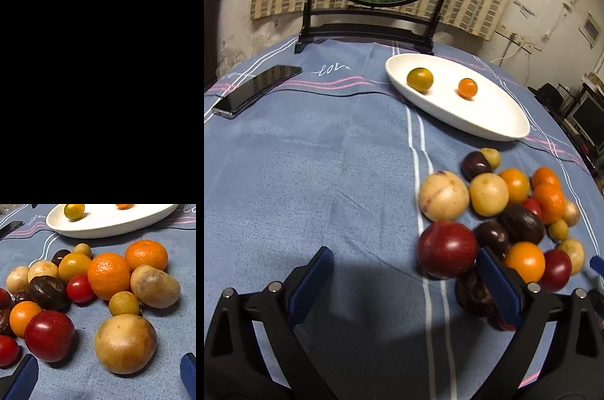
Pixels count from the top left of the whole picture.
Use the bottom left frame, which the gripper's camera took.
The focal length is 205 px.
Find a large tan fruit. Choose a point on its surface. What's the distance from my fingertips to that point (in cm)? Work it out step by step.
Where the fingertips would meet: pixel (112, 358), depth ≈ 12.9 cm
Large tan fruit: pixel (124, 344), depth ≈ 13.1 cm
Ahead = object depth - fingertip depth = 13.1 - 12.9 = 0.2 cm
Right of the fingertips ≈ 0.8 cm
Down from the fingertips ≈ -0.9 cm
Total distance = sqrt(ahead^2 + right^2 + down^2) = sqrt(0.2^2 + 0.8^2 + (-0.9)^2) = 1.2 cm
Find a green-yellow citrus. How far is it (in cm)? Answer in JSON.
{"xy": [73, 210], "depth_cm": 35.2}
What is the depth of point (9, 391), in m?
0.075
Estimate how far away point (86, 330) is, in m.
0.181
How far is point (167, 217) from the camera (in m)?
0.297
